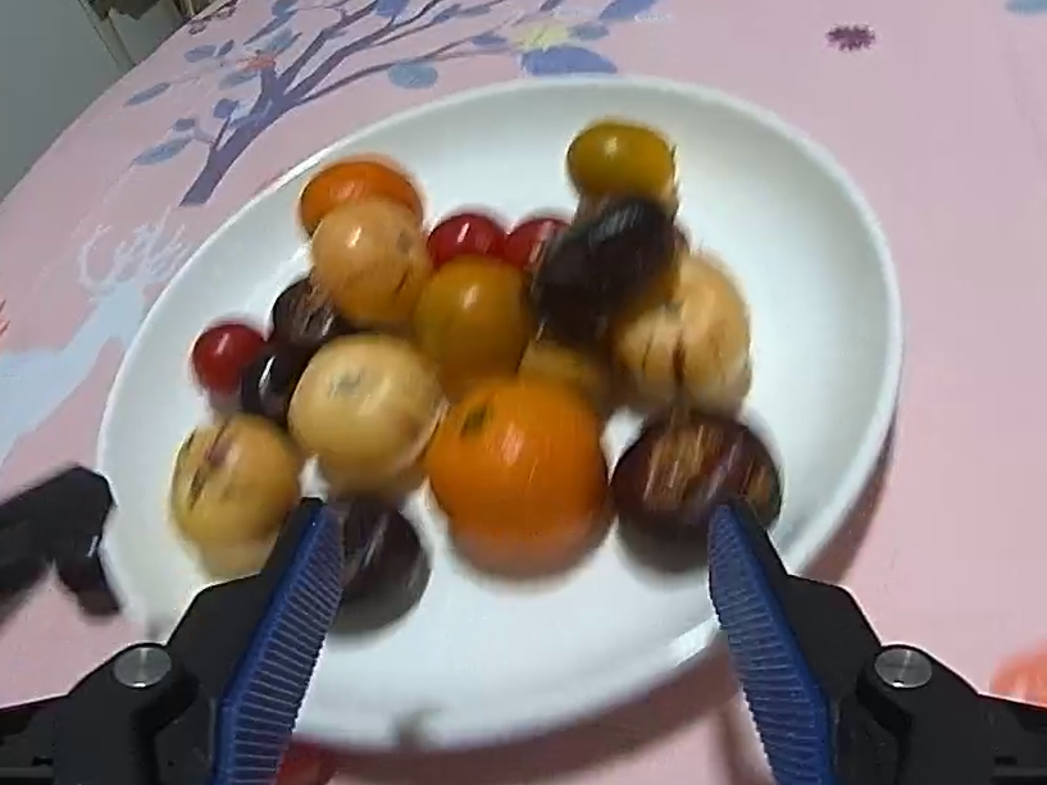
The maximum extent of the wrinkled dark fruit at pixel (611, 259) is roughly 4.3 cm.
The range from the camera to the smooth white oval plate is 18.3 cm.
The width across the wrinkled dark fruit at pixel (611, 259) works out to 2.7 cm.
